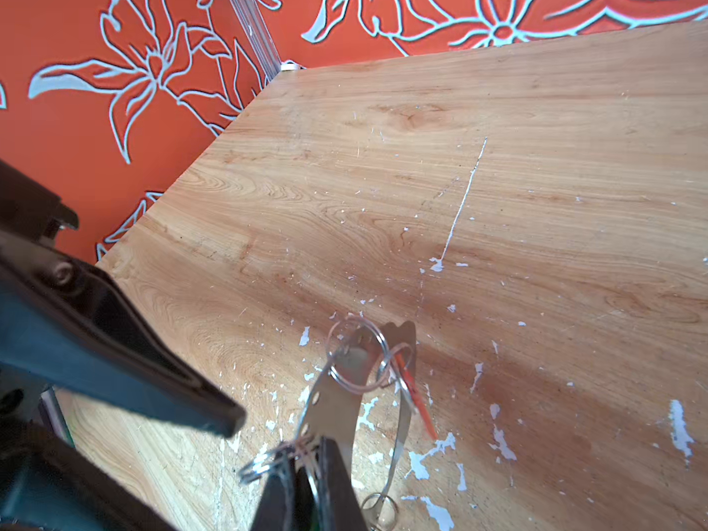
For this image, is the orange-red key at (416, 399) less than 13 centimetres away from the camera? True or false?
False.
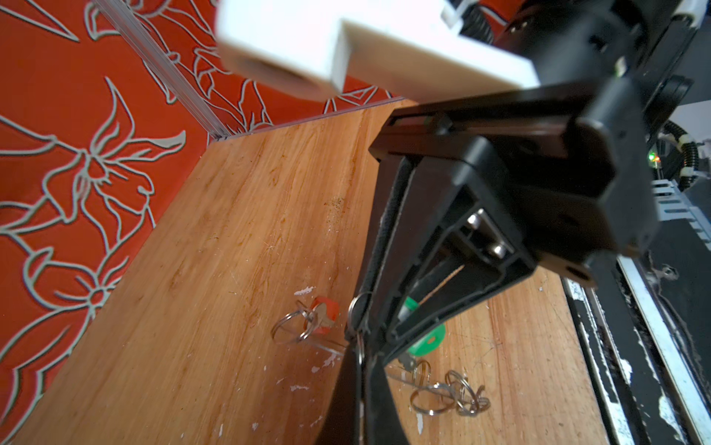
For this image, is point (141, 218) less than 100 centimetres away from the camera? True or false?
True.
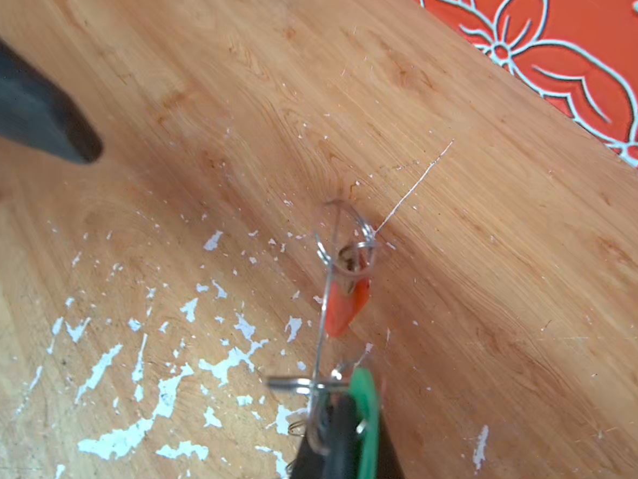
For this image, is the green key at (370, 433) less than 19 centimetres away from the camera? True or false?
True.
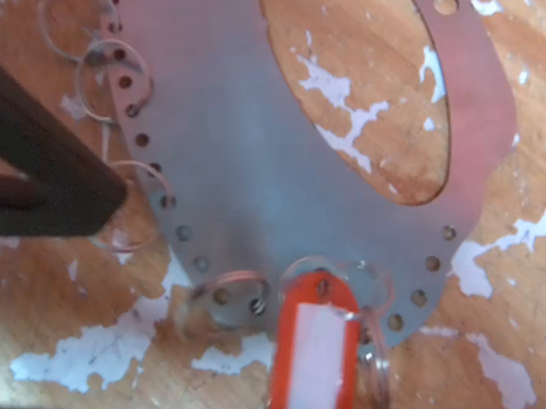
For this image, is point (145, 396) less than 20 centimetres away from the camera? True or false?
True.
